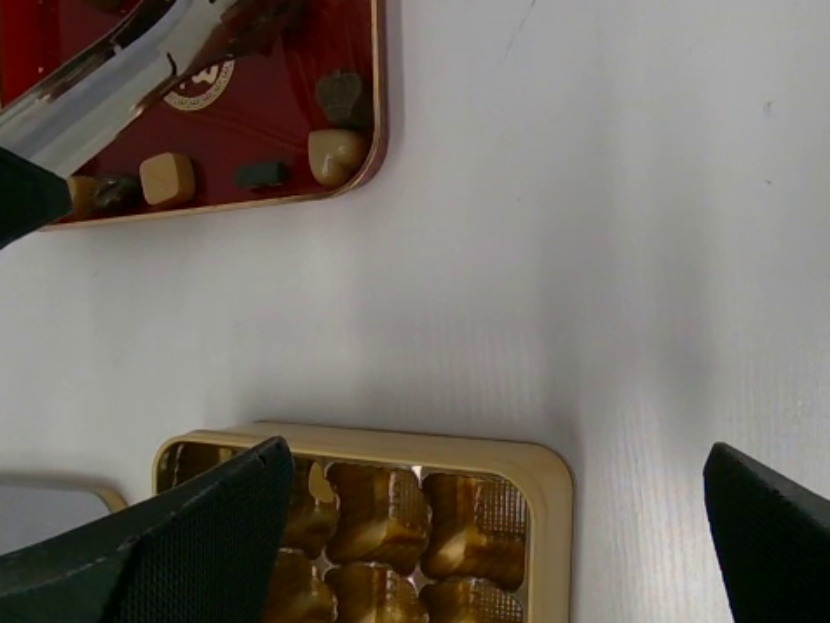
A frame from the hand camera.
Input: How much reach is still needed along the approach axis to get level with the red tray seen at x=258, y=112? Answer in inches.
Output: 9.2
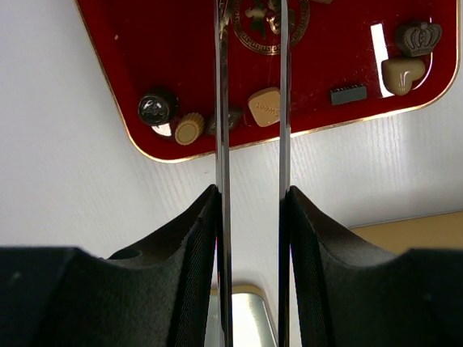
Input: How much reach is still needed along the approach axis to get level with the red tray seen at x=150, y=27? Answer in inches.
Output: 5.2
